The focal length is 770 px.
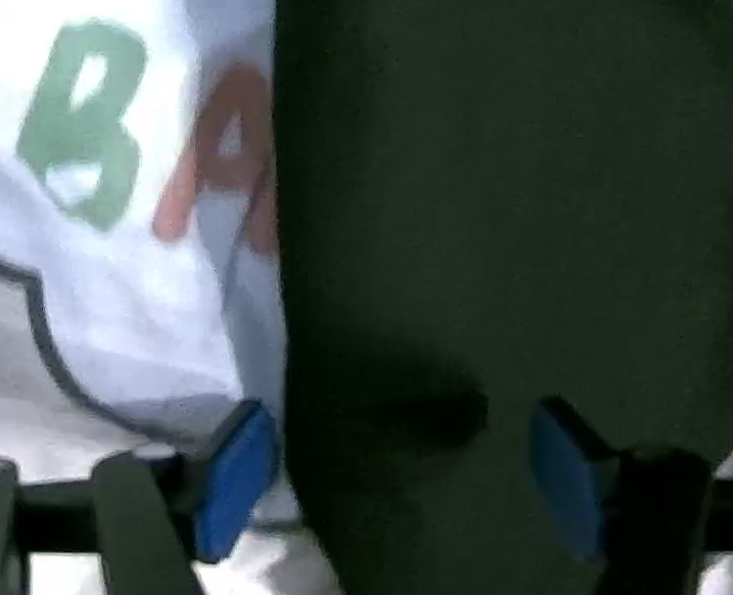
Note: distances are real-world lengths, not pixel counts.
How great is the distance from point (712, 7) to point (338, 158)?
0.408 ft

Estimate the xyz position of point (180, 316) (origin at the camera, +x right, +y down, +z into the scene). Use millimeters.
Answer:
(-40, 4, 161)

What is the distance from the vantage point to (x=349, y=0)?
164mm

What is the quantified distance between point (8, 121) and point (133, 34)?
0.107 feet

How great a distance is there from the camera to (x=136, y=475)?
0.096 metres

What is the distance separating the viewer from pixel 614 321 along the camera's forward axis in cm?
20.8

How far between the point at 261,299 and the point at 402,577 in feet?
0.273

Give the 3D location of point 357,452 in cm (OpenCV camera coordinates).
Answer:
(-0.2, 3.7, 18.1)

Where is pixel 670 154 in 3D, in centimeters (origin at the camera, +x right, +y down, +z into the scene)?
(8.7, -4.0, 20.5)

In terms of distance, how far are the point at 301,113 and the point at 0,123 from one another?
6.6 centimetres

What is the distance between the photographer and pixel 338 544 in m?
0.185

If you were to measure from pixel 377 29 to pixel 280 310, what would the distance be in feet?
0.220

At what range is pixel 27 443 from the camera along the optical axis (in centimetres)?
14.7

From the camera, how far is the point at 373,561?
0.619 ft

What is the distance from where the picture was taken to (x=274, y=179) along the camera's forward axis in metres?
0.170

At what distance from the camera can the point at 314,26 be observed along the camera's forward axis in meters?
0.165

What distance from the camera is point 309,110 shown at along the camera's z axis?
0.545 ft

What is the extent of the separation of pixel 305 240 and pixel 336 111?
29mm
